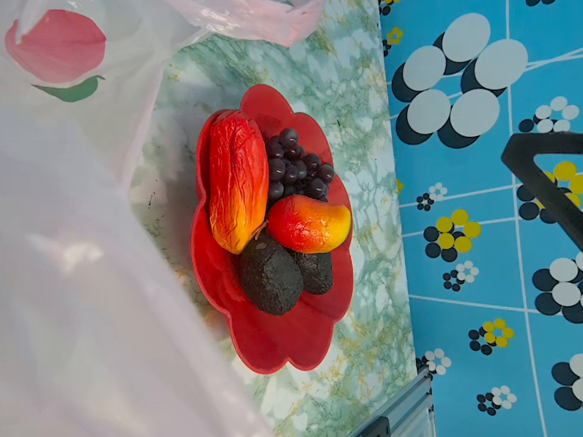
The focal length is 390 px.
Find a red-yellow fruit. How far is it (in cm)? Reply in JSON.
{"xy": [239, 162], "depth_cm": 31.6}
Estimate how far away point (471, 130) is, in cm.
72.7
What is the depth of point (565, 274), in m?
0.643
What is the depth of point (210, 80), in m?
0.390
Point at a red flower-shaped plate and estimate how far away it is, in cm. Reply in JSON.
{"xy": [274, 339], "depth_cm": 37.9}
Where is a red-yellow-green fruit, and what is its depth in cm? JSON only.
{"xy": [309, 225], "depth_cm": 35.5}
